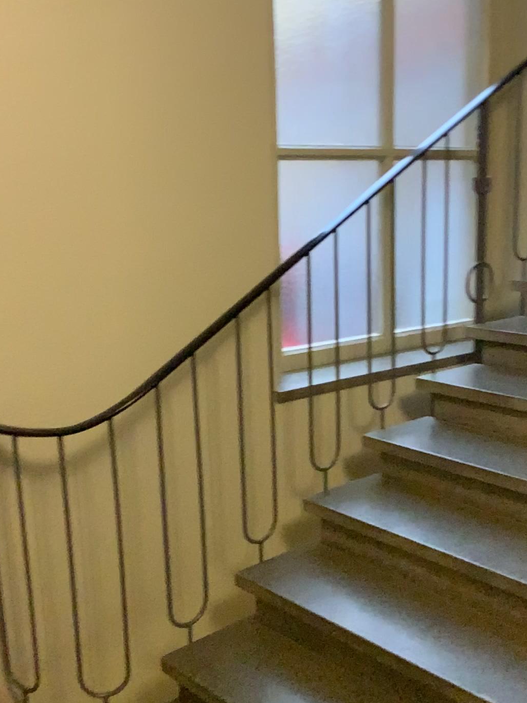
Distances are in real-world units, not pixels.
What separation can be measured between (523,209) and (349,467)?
165 centimetres

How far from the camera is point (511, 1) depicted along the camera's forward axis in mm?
3773

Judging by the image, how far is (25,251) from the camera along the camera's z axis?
2.44m

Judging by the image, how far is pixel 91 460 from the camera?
2.65m

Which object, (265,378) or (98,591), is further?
(265,378)

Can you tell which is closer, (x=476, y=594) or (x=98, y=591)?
(x=476, y=594)

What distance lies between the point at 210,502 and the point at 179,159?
47.5 inches

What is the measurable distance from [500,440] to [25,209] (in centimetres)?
178

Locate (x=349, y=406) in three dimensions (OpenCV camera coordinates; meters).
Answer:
(0.35, 0.22, 3.31)

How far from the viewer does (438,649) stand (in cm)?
216

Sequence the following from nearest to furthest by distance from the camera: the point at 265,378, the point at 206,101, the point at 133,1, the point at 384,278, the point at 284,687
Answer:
the point at 284,687
the point at 133,1
the point at 206,101
the point at 265,378
the point at 384,278

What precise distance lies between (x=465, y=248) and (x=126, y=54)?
5.17 feet

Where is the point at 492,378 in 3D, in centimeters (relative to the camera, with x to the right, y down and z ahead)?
(89, 11, 316)

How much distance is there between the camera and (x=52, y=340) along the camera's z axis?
8.30ft

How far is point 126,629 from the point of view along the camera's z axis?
2.56 meters

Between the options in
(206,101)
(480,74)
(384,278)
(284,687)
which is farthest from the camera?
(480,74)

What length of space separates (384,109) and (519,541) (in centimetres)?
194

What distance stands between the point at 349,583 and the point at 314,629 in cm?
21

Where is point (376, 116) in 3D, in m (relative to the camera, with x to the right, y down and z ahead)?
(0.48, -1.00, 3.48)

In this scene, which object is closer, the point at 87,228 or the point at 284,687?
the point at 284,687

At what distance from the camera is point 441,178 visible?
3176 millimetres

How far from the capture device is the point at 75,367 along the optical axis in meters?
2.59

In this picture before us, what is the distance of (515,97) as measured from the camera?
3.90 metres
